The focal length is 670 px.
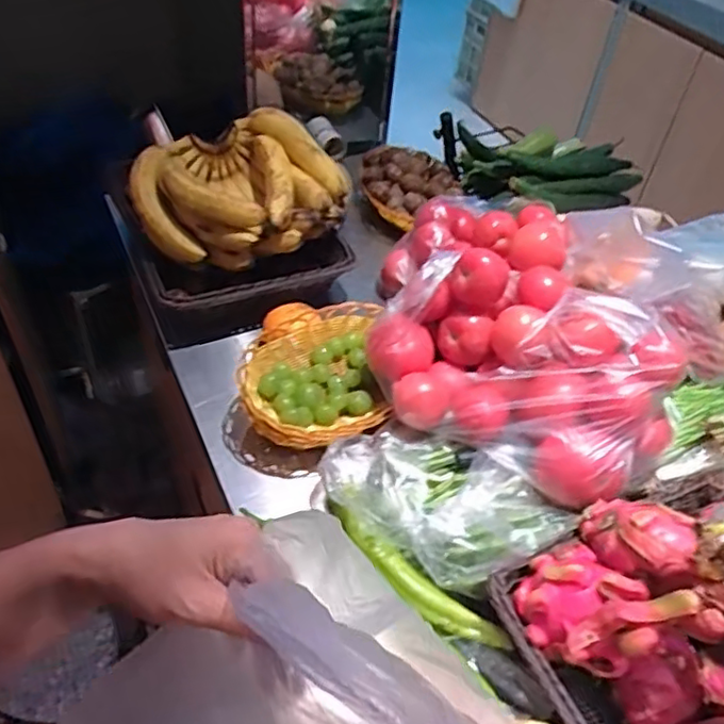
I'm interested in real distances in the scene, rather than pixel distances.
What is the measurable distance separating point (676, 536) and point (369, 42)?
1.261 meters

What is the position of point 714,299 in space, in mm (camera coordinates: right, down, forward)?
(476, -84, 900)

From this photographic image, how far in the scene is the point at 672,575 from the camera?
0.572m

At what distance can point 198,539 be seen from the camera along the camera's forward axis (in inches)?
14.11

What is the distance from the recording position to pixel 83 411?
1.531 metres

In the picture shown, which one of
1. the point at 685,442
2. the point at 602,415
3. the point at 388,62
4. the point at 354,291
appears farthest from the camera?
the point at 388,62

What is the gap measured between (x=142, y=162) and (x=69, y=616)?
0.669 m

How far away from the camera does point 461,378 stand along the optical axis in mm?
757

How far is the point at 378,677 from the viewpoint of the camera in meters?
0.260

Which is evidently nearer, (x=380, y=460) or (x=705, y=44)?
(x=380, y=460)

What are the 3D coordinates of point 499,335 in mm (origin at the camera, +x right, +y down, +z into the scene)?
(156, -29, 754)

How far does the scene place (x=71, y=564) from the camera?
1.176 feet

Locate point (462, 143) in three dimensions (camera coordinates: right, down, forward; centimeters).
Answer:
(19.3, -42.0, 128.4)

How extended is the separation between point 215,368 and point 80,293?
0.762m

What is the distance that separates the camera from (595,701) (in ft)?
2.016

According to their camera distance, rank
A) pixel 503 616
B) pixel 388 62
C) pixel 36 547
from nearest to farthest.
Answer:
1. pixel 36 547
2. pixel 503 616
3. pixel 388 62

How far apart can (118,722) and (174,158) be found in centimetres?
68.2

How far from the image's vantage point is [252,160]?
3.288 feet

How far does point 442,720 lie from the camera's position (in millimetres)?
263

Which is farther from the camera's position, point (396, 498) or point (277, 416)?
point (277, 416)

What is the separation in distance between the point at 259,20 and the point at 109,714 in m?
1.443

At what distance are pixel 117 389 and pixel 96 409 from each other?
17.1 cm

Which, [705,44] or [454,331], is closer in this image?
[454,331]
